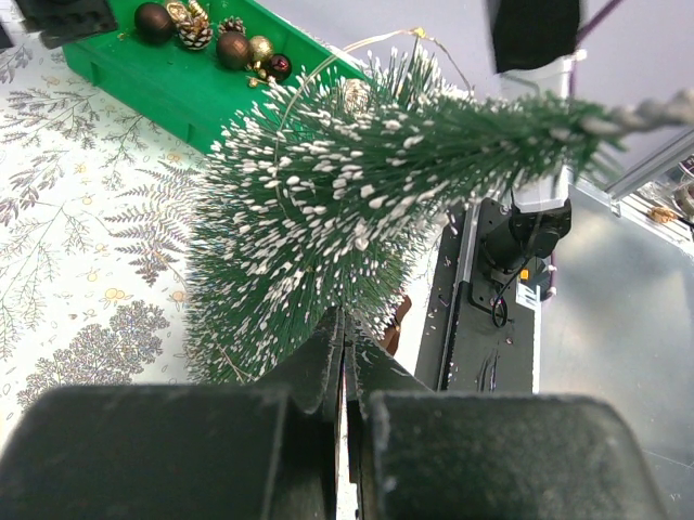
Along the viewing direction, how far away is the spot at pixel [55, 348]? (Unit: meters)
I'd say 0.364 m.
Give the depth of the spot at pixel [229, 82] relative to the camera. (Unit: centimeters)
Close to 58.2 cm.
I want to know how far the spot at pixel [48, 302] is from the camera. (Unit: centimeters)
Roughly 37.7 cm from the viewpoint.
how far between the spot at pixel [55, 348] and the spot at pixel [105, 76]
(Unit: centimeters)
That's roughly 31.2 cm.
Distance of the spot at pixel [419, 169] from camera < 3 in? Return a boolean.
False
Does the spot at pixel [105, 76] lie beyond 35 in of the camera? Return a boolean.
False
